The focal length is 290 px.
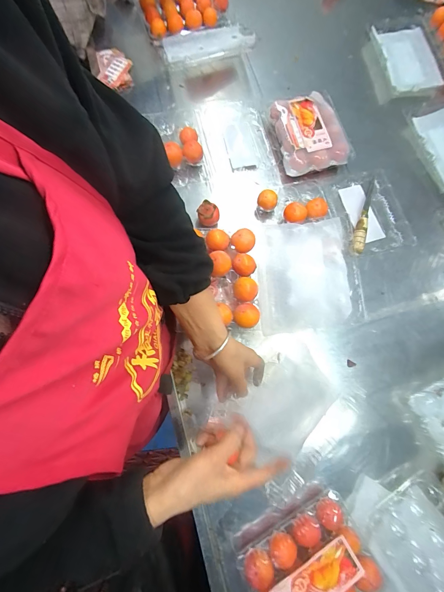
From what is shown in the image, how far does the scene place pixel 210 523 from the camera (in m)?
0.480

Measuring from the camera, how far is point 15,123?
0.526 ft

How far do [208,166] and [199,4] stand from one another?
16.72 inches

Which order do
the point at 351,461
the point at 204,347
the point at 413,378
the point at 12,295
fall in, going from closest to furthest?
the point at 12,295, the point at 204,347, the point at 351,461, the point at 413,378

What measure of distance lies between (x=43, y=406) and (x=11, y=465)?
32mm

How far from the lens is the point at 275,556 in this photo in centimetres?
43.4

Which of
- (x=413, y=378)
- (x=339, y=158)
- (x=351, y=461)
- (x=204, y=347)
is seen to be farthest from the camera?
(x=339, y=158)

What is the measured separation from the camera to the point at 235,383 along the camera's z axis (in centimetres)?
43.5

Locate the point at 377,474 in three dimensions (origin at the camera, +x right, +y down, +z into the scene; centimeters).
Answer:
(27.9, 32.1, 51.5)

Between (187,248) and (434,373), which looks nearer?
(187,248)

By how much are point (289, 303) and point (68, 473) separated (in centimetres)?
38.4

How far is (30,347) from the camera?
6.12 inches

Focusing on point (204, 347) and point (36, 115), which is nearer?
point (36, 115)

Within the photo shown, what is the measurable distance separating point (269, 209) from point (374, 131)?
0.367 meters

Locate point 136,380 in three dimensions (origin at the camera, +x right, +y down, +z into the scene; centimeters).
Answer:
(-8.7, 8.6, 29.3)

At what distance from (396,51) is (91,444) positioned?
3.672 ft

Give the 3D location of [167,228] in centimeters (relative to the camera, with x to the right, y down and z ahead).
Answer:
(-6.4, -7.9, 33.7)

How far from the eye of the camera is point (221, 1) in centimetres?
70.4

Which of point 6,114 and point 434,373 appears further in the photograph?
point 434,373

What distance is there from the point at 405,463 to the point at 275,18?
1320 mm

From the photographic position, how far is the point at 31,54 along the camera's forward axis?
0.536ft

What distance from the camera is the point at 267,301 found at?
50.3cm

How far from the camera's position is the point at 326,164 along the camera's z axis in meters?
0.638
